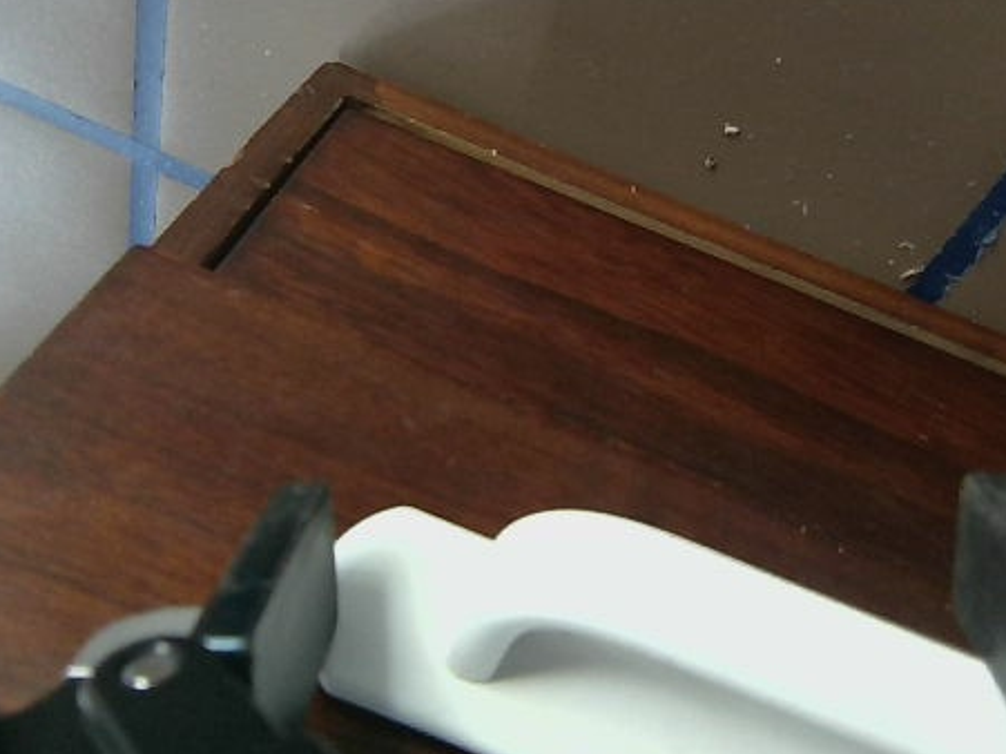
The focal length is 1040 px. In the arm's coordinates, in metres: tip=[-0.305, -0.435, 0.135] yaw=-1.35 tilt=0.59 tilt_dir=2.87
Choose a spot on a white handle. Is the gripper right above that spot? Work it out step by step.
White handle: pixel (708, 603)
Spot straight below the gripper: (646, 486)
Error right in the picture: about 0.013 m
Error up in the picture: about -0.001 m
Picture right, in the arm's axes = (cos(yaw), sin(yaw)) = (cos(-1.35), sin(-1.35)) = (0.219, -0.976)
Picture up, in the arm's axes = (-sin(yaw), cos(yaw)) = (0.976, 0.219)
Move = error right * picture right + error up * picture up = 0.013 * (0.219, -0.976) + (-0.001) * (0.976, 0.219) = (0.002, -0.013) m
Target = tip + move = (-0.305, -0.435) + (0.002, -0.013) = (-0.303, -0.448) m
Length of the move = sqrt(0.002^2 + (-0.013)^2) = 0.013 m
Lined up (within 0.02 m)? 0.013 < 0.02, so yes
